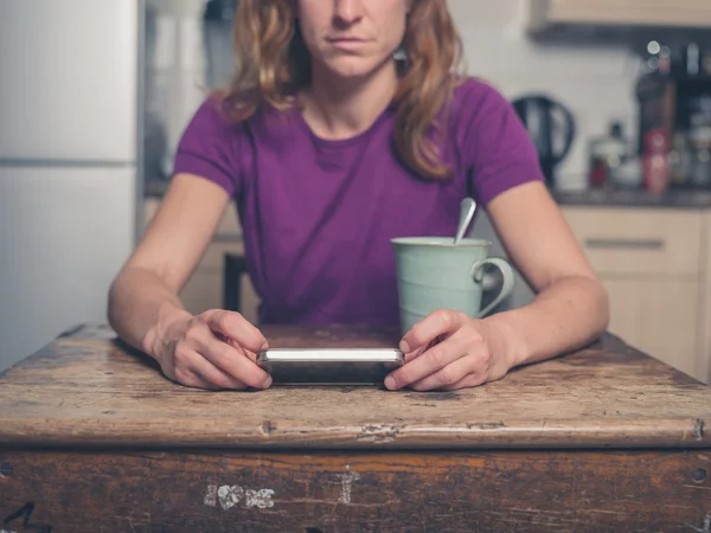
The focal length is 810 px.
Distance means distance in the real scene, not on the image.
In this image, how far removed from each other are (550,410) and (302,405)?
0.20 metres

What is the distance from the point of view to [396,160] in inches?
52.4

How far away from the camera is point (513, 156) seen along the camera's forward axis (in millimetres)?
1223

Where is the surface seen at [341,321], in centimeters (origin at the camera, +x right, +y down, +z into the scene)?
(-2, 9, 132)

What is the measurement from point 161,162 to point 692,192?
1.64 metres

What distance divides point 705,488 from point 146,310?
606mm

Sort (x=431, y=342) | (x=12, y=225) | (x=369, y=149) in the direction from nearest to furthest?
(x=431, y=342) → (x=369, y=149) → (x=12, y=225)

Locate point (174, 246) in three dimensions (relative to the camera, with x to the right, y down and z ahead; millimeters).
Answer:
(-257, -28, 1156)

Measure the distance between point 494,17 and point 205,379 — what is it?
8.05ft

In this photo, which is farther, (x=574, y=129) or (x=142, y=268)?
(x=574, y=129)

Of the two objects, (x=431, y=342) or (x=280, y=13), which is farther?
(x=280, y=13)

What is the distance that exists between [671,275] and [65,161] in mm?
1768

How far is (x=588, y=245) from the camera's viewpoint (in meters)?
2.38

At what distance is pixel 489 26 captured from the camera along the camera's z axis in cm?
289

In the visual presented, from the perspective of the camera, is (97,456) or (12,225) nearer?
(97,456)

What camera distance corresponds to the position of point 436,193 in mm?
1324

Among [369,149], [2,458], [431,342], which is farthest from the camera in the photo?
[369,149]

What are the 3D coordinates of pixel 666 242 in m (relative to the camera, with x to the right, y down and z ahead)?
(0.91, -0.07, 2.39)

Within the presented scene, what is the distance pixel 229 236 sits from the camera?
2348 mm

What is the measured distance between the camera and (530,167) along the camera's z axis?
3.96ft

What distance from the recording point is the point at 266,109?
136 centimetres

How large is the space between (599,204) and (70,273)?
1521 mm

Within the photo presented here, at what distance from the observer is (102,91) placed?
2227 millimetres
